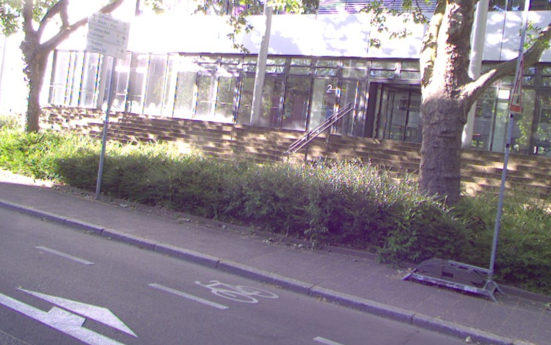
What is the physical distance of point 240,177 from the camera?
1015 cm

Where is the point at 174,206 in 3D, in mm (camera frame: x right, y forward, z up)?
(-1896, 10650, -613)

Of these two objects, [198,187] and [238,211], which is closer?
[238,211]

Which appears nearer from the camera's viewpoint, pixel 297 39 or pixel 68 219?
pixel 68 219

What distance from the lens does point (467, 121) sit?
8.68 m

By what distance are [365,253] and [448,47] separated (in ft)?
10.7

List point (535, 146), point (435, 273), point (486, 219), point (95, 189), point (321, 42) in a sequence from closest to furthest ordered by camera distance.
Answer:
point (435, 273) < point (486, 219) < point (95, 189) < point (535, 146) < point (321, 42)

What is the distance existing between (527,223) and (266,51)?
13836 mm

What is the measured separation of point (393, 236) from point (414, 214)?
0.46 metres

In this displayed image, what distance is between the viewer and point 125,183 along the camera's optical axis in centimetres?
1122

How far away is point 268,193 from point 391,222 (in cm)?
219

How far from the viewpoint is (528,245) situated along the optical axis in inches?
306

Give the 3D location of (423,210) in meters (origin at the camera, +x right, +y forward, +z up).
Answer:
(2.19, 8.41, -0.53)

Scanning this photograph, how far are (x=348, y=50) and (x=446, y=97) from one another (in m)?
14.6

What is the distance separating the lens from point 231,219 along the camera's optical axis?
9.95m

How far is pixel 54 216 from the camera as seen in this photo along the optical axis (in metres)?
9.31

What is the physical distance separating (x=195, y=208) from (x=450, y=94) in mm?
4995

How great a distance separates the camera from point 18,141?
527 inches

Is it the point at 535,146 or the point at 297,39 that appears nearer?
the point at 535,146

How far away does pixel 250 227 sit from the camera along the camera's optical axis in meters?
9.83

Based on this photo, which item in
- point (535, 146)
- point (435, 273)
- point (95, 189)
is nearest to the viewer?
point (435, 273)

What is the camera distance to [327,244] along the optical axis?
8880 millimetres

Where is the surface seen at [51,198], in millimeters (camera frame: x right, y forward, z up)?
(-4359, 10964, -480)
